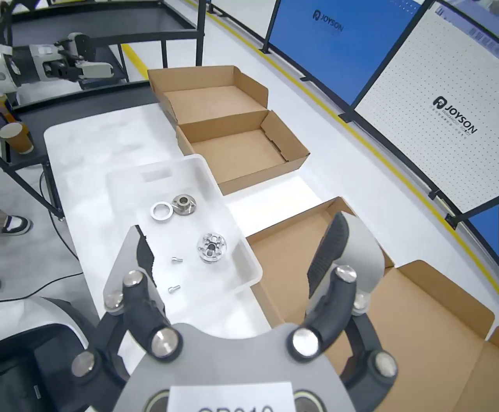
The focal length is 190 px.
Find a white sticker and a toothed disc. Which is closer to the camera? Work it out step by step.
White sticker: pixel (234, 396), depth: about 4.6 cm
Toothed disc: pixel (211, 246), depth: about 38.8 cm
Comparison: 4.6 < 38.8
Closer: white sticker
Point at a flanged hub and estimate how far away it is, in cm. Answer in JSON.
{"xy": [183, 203], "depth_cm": 42.8}
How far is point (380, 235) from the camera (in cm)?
134.2
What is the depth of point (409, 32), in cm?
127.6
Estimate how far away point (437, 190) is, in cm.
169.3
